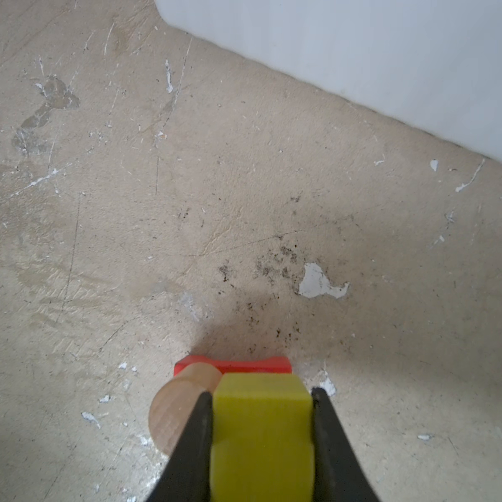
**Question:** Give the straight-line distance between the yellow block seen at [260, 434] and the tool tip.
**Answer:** 1.6 centimetres

